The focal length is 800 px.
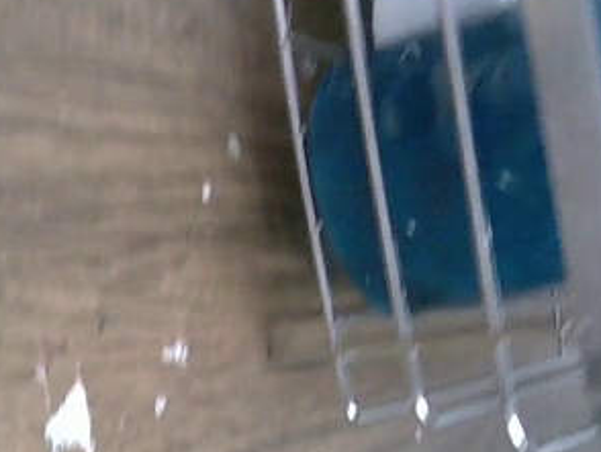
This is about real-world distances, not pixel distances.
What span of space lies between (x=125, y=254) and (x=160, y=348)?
2.8 centimetres

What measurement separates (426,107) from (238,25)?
0.084 m

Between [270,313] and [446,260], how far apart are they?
6.1cm

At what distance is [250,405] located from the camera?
24.8 centimetres

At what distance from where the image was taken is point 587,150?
0.189 metres

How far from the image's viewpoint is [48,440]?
183mm

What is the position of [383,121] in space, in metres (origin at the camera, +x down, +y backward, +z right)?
(-0.029, -0.238, 0.023)

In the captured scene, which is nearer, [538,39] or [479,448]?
[538,39]

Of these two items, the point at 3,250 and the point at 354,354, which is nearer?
the point at 3,250

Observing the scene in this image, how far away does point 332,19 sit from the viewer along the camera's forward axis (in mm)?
333

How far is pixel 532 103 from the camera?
0.716ft

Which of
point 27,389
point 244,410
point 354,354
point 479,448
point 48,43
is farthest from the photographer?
point 479,448

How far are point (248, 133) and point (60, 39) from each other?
0.079 metres

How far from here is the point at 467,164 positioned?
0.212 m

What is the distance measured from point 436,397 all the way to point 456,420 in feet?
0.053

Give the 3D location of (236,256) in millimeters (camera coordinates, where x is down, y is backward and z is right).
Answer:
(10, -257, -21)

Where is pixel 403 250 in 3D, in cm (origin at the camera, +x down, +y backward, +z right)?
(0.8, -23.9, 2.9)

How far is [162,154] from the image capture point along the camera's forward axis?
0.781 ft

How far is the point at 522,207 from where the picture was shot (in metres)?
0.222

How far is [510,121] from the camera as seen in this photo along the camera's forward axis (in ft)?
0.723

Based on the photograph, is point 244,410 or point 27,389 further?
point 244,410

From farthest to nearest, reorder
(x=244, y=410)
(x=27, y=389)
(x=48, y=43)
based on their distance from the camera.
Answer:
(x=244, y=410) > (x=48, y=43) > (x=27, y=389)

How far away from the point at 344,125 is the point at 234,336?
0.234 ft
